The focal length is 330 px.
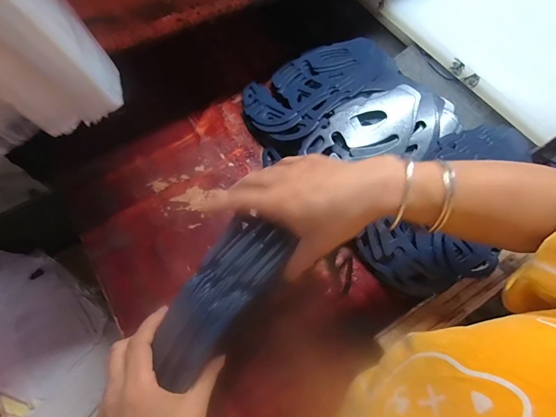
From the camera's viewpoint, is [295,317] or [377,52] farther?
[377,52]

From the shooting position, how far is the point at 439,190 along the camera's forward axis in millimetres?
246

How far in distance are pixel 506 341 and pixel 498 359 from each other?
15 mm

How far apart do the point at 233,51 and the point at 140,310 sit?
0.42m

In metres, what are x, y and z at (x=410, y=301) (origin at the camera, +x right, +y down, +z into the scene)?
(0.149, 0.105, 0.366)

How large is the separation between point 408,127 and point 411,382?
0.29 m

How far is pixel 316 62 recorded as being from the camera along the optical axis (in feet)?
1.61

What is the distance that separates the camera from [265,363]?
34.6 cm

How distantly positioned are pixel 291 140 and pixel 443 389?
12.30 inches

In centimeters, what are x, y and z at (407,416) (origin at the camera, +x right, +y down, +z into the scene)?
(8.5, 13.6, 21.2)

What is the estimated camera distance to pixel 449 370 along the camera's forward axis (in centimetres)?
21.2

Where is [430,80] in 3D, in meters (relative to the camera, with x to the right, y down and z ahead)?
(0.238, -0.199, 0.508)

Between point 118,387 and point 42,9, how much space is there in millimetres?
282

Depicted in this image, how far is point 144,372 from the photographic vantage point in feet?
0.81

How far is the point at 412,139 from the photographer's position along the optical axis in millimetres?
413

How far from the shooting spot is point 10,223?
1.822ft

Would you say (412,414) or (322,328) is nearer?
(412,414)

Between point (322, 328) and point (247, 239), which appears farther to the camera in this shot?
point (322, 328)

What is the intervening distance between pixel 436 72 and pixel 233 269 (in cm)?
46.1

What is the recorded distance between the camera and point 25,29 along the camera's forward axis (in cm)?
23.0

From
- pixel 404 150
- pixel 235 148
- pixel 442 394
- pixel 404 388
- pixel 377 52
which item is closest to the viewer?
pixel 442 394

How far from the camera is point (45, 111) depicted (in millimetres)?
289

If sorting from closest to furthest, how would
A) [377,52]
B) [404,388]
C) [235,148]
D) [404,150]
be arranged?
[404,388] < [404,150] < [235,148] < [377,52]
